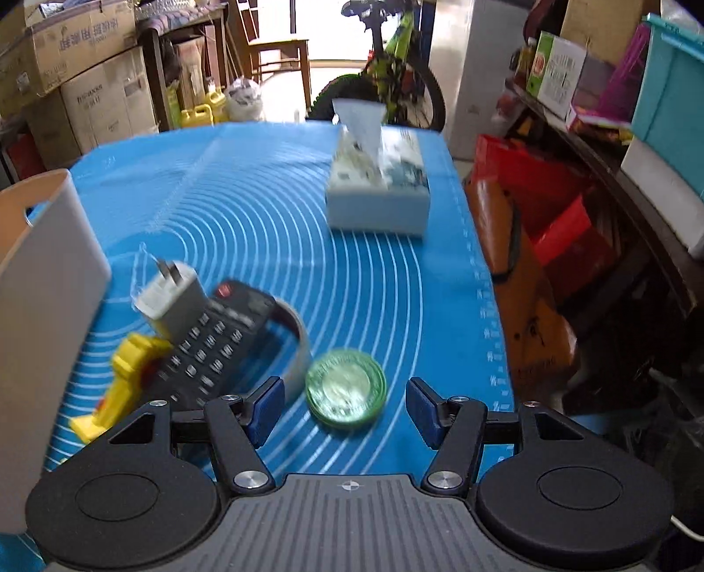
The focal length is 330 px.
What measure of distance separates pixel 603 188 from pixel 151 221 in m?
0.941

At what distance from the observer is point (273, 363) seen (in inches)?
8.51

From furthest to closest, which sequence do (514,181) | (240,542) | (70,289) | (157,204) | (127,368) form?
(514,181) > (157,204) > (70,289) > (127,368) > (240,542)

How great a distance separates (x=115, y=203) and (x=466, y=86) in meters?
1.245

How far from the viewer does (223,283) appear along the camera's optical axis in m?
0.209

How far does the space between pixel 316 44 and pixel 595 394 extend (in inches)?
123.41

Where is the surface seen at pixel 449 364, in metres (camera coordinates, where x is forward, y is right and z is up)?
(0.219, 0.068, -0.038)

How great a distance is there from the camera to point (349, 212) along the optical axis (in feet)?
0.909

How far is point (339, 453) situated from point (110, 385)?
17.9 centimetres

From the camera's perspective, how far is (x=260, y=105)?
4.725ft

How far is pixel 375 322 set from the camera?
23.9cm

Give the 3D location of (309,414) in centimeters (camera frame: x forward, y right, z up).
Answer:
(19.6, -2.6, -6.6)

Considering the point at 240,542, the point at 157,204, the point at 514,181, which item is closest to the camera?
the point at 240,542

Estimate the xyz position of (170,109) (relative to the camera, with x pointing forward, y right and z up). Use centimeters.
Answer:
(97.2, -71.2, 78.4)

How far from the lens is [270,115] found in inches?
60.05

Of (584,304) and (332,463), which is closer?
(332,463)

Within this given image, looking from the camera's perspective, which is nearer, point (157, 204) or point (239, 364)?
point (239, 364)

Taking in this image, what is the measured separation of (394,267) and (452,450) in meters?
0.215

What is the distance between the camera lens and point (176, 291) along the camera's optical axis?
0.618ft

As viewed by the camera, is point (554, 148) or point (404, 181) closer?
point (404, 181)

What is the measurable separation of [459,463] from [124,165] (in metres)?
0.573

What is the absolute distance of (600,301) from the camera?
49.0 centimetres

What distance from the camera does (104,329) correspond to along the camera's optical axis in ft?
0.735
